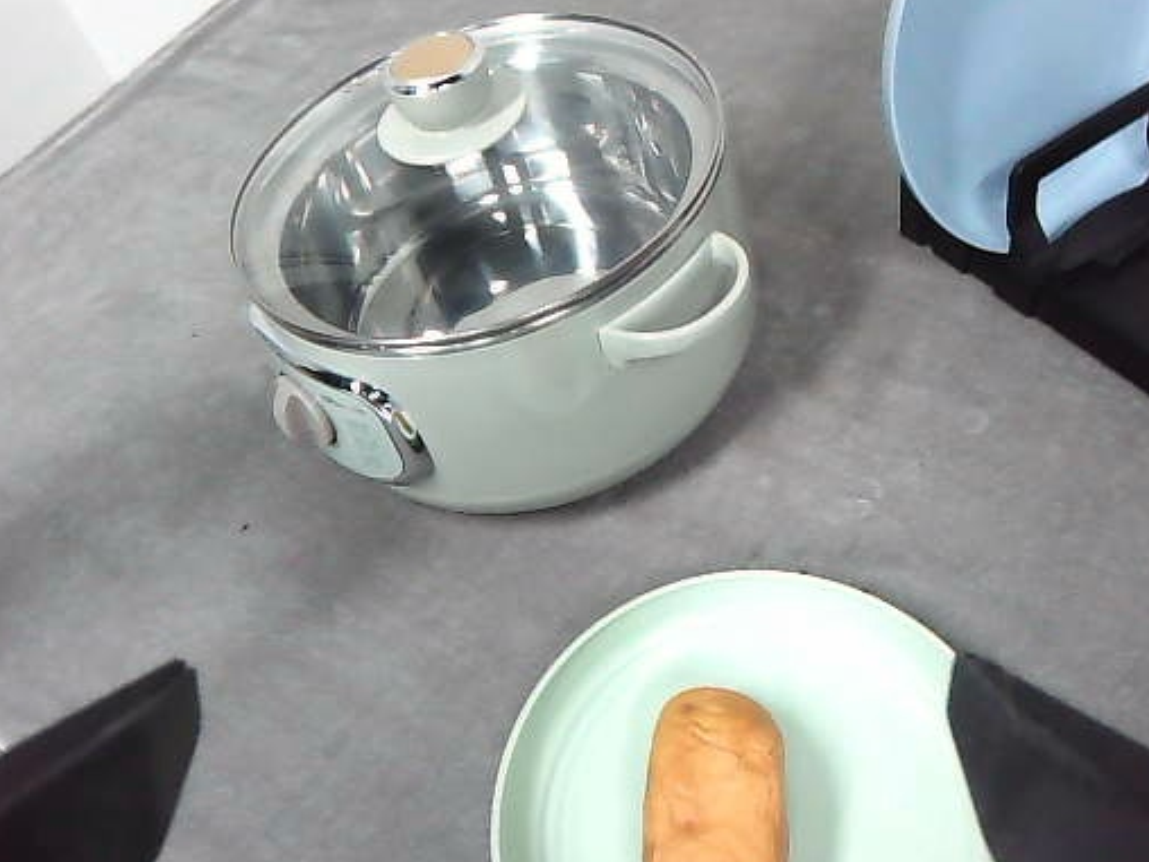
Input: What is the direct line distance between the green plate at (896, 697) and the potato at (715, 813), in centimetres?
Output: roughly 10.1 centimetres
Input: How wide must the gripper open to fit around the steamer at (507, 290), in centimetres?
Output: 22.7 centimetres wide.
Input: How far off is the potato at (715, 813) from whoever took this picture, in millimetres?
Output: 358 millimetres, roughly.
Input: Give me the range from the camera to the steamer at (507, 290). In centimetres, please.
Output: Its depth is about 59.3 centimetres.
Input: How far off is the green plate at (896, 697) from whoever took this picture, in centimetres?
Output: The camera is 41.4 centimetres from the green plate at (896, 697).
